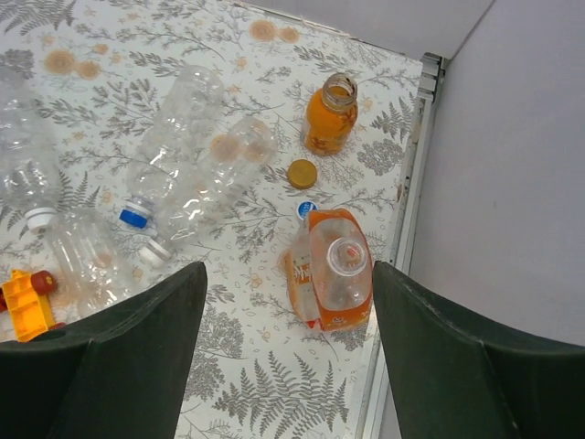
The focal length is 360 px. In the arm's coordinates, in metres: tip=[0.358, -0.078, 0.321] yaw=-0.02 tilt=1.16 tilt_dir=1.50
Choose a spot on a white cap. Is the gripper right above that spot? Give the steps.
White cap: pixel (37, 217)
Where the gripper would land: (266, 308)
Error right in the image: about -0.259 m
Error up in the image: about 0.095 m
Image right, in the arm's axes = (cos(yaw), sin(yaw)) = (cos(-0.02), sin(-0.02)) = (1.000, -0.020)
Image up, in the arm's axes = (-sin(yaw), cos(yaw)) = (0.020, 1.000)
Move = error right * image right + error up * image up = -0.259 * (1.000, -0.020) + 0.095 * (0.020, 1.000) = (-0.257, 0.100) m
New position = tip + move = (0.358, -0.078) + (-0.257, 0.100) = (0.101, 0.022) m
Length of the move = sqrt((-0.257)^2 + 0.100^2) = 0.276 m
Lined up (within 0.02 m)? 0.276 >= 0.02, so no
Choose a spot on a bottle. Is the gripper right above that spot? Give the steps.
Bottle: pixel (332, 109)
Where the gripper would land: (266, 308)
Error right in the image: about 0.068 m
Error up in the image: about 0.216 m
Image right, in the arm's axes = (cos(yaw), sin(yaw)) = (cos(-0.02), sin(-0.02)) = (1.000, -0.020)
Image up, in the arm's axes = (-sin(yaw), cos(yaw)) = (0.020, 1.000)
Move = error right * image right + error up * image up = 0.068 * (1.000, -0.020) + 0.216 * (0.020, 1.000) = (0.072, 0.215) m
New position = tip + move = (0.358, -0.078) + (0.072, 0.215) = (0.430, 0.137) m
Length of the move = sqrt(0.072^2 + 0.215^2) = 0.227 m
Lined up (within 0.02 m)? 0.227 >= 0.02, so no
